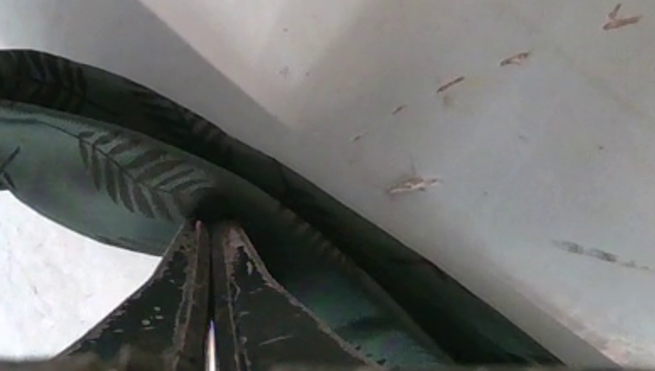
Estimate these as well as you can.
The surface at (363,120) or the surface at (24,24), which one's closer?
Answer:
The surface at (363,120).
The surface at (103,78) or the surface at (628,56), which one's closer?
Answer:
The surface at (628,56).
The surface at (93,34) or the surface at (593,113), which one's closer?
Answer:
The surface at (593,113).
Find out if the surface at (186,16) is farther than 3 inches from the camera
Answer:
Yes.
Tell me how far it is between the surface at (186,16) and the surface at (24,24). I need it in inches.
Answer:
1.9 inches.
